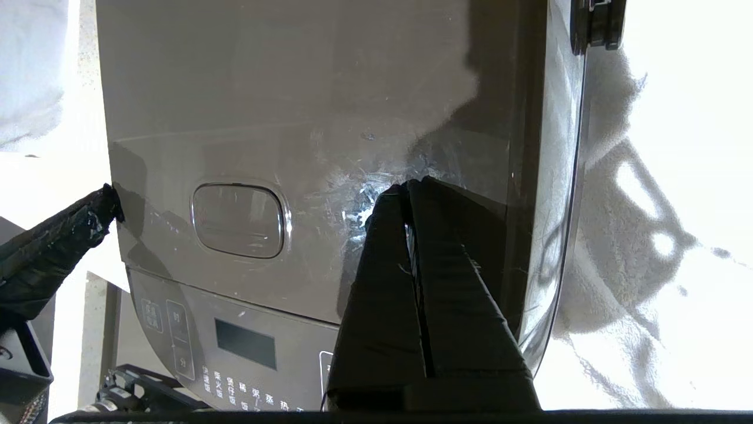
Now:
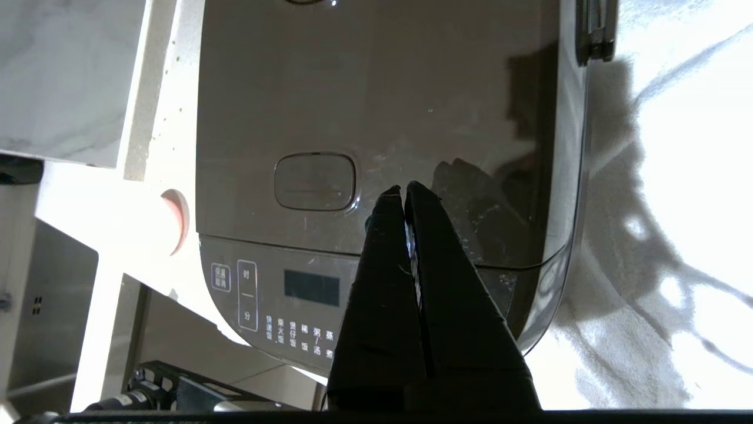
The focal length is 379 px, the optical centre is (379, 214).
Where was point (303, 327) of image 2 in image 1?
[241, 385]
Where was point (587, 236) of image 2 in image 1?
[583, 236]
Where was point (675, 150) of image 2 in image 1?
[690, 136]
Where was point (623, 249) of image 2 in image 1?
[624, 251]
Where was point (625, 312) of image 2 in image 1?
[625, 324]
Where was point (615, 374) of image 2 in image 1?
[611, 389]
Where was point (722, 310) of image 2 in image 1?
[737, 324]
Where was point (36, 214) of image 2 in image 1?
out of view
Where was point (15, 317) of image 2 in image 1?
out of view
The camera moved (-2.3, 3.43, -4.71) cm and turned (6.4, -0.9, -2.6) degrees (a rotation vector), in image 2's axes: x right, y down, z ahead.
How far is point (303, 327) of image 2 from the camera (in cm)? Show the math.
Match in image 1: (241, 385)
Lens distortion: small
With the camera's turn undone = (241, 385) rotated by (-6.4, 0.9, 2.6) degrees = (231, 431)
Parallax in y = 431 - 327 = 104 px
Pixels from centre = 431 - 214 = 217 px
Depth = (focal length * move down - pixels from centre * move ahead) / parallax = (379 * 3.43 - 217 * (-4.71)) / 104 = (1299.97 - (-1022.07)) / 104 = 2322.04 / 104 = 22.3 cm
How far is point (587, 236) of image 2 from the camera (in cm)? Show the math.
Match in image 1: (583, 236)
Lens distortion: small
With the camera's turn undone = (583, 236) rotated by (-6.4, 0.9, 2.6) degrees = (592, 289)
Parallax in y = 289 - 236 = 53 px
Pixels from centre = 289 - 214 = 75 px
Depth = (focal length * move down - pixels from centre * move ahead) / parallax = (379 * 3.43 - 75 * (-4.71)) / 53 = (1299.97 - (-353.25)) / 53 = 1653.22 / 53 = 31.2 cm
